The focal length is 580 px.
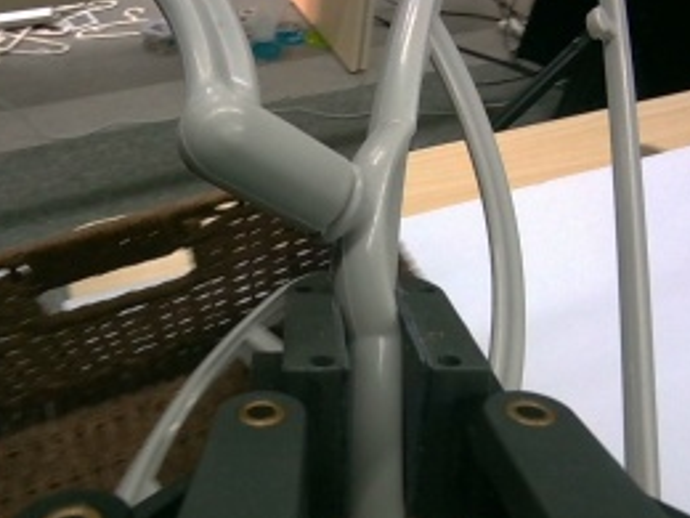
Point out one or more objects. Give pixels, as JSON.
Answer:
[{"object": "grey plastic hanger", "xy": [274, 163]}]

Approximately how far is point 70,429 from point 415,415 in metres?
0.302

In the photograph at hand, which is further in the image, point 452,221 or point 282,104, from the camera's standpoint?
point 282,104

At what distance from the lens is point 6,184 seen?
1494mm

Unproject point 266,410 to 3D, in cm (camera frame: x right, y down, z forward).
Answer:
(-1.0, 1.9, 7.3)

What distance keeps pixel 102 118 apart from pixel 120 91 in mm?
148

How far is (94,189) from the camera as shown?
1505mm

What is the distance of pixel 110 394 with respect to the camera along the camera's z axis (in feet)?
1.107

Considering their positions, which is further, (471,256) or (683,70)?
(683,70)

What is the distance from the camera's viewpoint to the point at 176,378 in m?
0.350

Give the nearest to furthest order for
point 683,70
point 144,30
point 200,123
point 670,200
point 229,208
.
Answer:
1. point 200,123
2. point 229,208
3. point 670,200
4. point 683,70
5. point 144,30

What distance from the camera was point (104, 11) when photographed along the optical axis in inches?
85.18

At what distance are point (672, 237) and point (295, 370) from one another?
0.494 metres

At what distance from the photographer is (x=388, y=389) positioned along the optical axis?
0.290ft

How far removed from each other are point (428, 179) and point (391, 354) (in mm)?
464

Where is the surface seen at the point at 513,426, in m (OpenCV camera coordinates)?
(0.020, 0.020, 0.071)

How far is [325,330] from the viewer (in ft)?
0.295

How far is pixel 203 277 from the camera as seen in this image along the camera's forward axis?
1.065 feet
